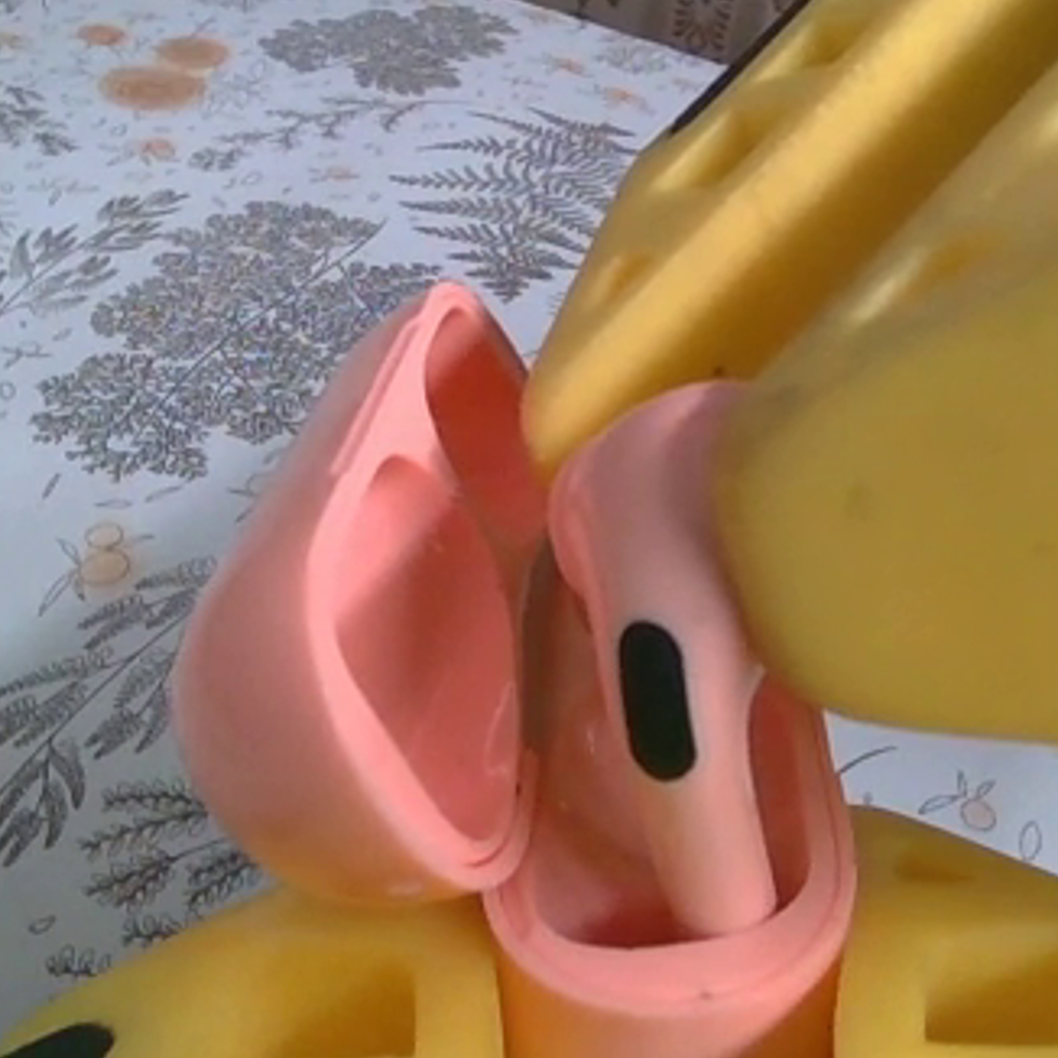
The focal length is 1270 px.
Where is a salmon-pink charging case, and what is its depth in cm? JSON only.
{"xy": [332, 764], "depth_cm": 5.7}
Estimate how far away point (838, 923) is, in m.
0.067
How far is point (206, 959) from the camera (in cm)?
6.7
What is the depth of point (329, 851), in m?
0.060
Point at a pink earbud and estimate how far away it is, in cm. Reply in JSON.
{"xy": [627, 507], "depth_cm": 6.1}
